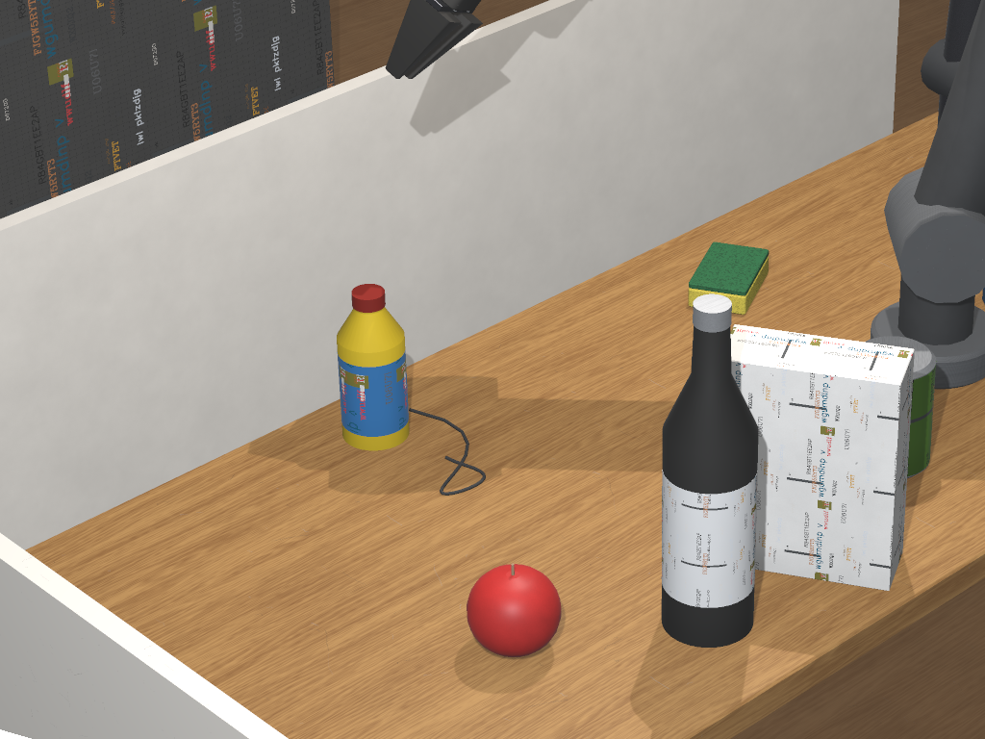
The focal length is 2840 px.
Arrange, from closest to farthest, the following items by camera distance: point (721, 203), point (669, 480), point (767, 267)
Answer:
point (669, 480) < point (767, 267) < point (721, 203)

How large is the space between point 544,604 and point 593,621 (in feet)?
0.283

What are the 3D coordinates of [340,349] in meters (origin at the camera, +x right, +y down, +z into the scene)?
(-0.137, -0.018, 2.545)

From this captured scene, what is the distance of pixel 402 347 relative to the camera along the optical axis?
254.9cm

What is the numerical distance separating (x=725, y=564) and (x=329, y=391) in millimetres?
878

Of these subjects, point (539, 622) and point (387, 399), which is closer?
point (539, 622)

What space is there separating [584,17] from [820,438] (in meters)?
0.930

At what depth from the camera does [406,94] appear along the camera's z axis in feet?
9.755

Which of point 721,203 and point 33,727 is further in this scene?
point 721,203

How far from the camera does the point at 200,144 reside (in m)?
2.816

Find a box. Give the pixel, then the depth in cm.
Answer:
(827, 452), 232.2 cm

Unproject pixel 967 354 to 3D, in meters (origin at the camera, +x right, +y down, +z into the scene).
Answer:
(0.441, -0.014, 2.632)

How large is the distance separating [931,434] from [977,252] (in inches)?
7.09

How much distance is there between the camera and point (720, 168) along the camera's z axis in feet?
11.093

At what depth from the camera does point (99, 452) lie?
2.863 m

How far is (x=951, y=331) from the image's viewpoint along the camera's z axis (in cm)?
264.1

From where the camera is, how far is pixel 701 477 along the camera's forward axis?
2.228 metres

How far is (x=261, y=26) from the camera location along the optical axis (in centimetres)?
447.9
